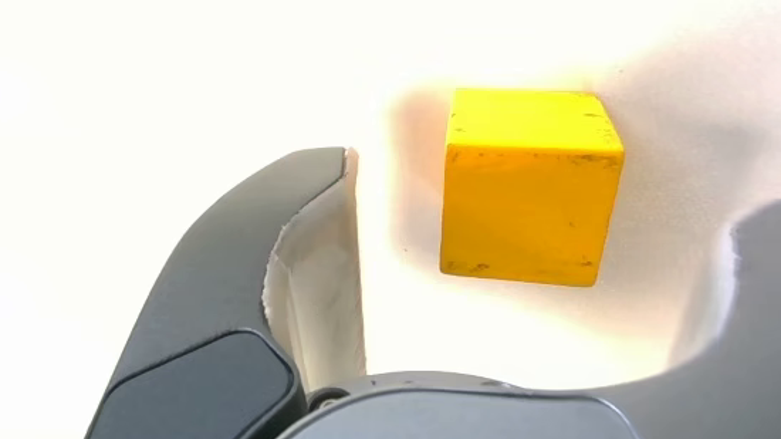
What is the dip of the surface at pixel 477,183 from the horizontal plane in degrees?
2°
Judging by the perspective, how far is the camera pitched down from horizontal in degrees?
57°
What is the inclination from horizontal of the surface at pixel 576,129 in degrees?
89°
